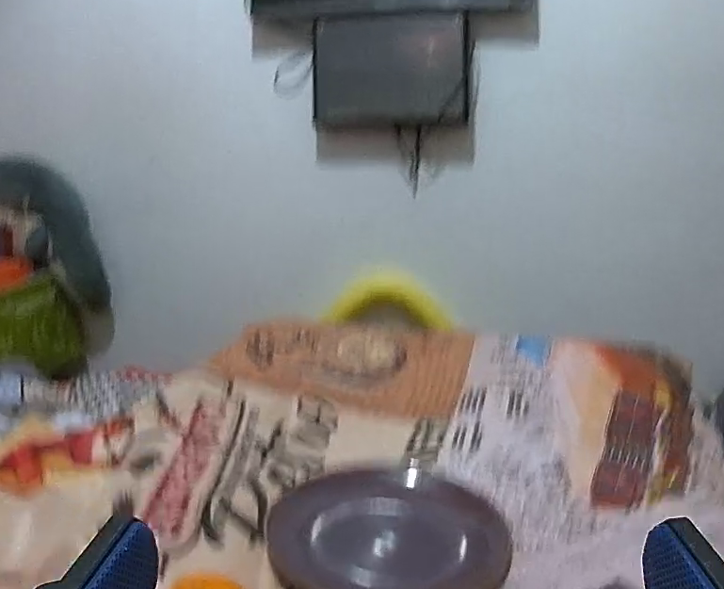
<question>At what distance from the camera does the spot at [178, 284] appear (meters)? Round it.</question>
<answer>around 1.71 m</answer>
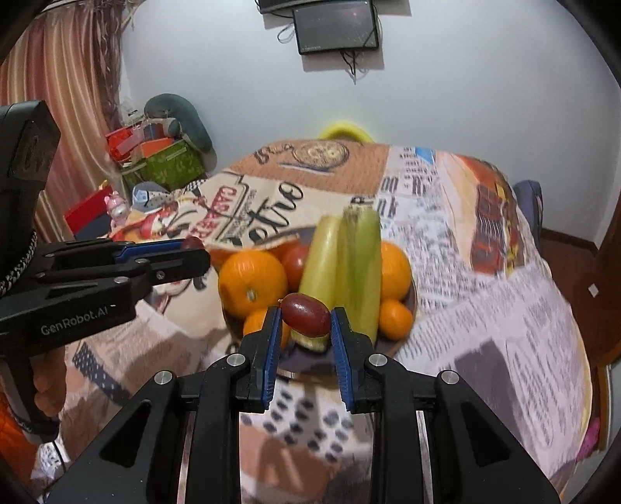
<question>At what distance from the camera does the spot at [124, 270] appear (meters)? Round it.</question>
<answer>around 0.09 m</answer>
